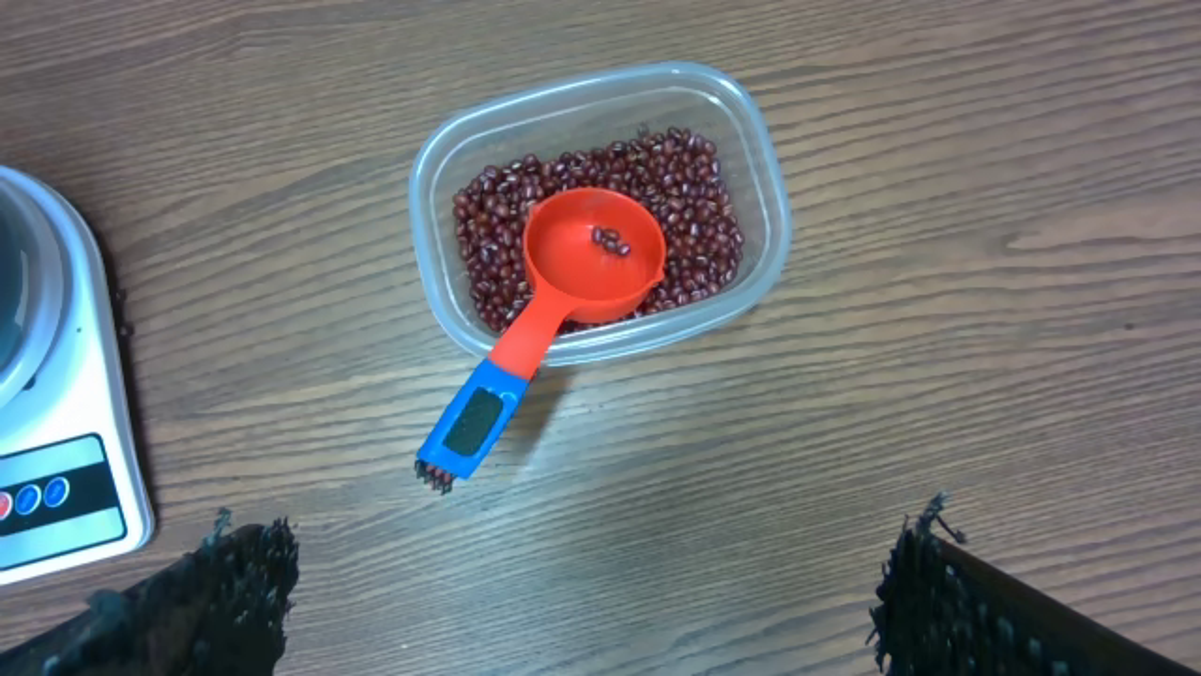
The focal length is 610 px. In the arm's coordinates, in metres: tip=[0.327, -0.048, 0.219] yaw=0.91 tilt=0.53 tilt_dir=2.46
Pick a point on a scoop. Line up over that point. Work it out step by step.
Scoop: pixel (593, 282)
Where the gripper would land: (591, 446)
Gap right in the picture ≈ 0.001 m
Gap up in the picture ≈ 0.077 m
Picture right, in the arm's axes = (cos(yaw), sin(yaw)) = (cos(0.91), sin(0.91)) = (0.614, 0.790)
Picture up, in the arm's axes = (-sin(yaw), cos(yaw)) = (-0.790, 0.614)
Move = gap right * picture right + gap up * picture up = 0.001 * (0.614, 0.790) + 0.077 * (-0.790, 0.614) = (-0.060, 0.048) m
Goal = tip + move = (0.327, -0.048) + (-0.060, 0.048) = (0.267, 0.000) m
Length of the move = sqrt((-0.060)^2 + 0.048^2) = 0.077 m
Lined up before moving (within 0.02 m)? 0.077 >= 0.02, so no
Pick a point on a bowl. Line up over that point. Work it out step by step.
Bowl: pixel (586, 111)
Where the gripper would land: (591, 446)
Gap right in the picture ≈ -0.003 m
Gap up in the picture ≈ 0.155 m
Picture right, in the arm's axes = (cos(yaw), sin(yaw)) = (cos(0.91), sin(0.91)) = (0.614, 0.790)
Picture up, in the arm's axes = (-sin(yaw), cos(yaw)) = (-0.790, 0.614)
Move = gap right * picture right + gap up * picture up = -0.003 * (0.614, 0.790) + 0.155 * (-0.790, 0.614) = (-0.124, 0.093) m
Goal = tip + move = (0.327, -0.048) + (-0.124, 0.093) = (0.203, 0.045) m
Length of the move = sqrt((-0.124)^2 + 0.093^2) = 0.155 m
Lined up before moving (within 0.02 m)? 0.155 >= 0.02, so no
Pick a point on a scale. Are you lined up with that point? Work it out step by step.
Scale: pixel (77, 519)
Where the gripper would land: (591, 446)
Gap right in the picture ≈ -0.257 m
Gap up in the picture ≈ -0.036 m
Picture right, in the arm's axes = (cos(yaw), sin(yaw)) = (cos(0.91), sin(0.91)) = (0.614, 0.790)
Picture up, in the arm's axes = (-sin(yaw), cos(yaw)) = (-0.790, 0.614)
Move = gap right * picture right + gap up * picture up = -0.257 * (0.614, 0.790) + (-0.036) * (-0.790, 0.614) = (-0.129, -0.225) m
Goal = tip + move = (0.327, -0.048) + (-0.129, -0.225) = (0.198, -0.273) m
Length of the move = sqrt((-0.129)^2 + (-0.225)^2) = 0.259 m
Lined up (within 0.02 m)? 0.259 >= 0.02, so no
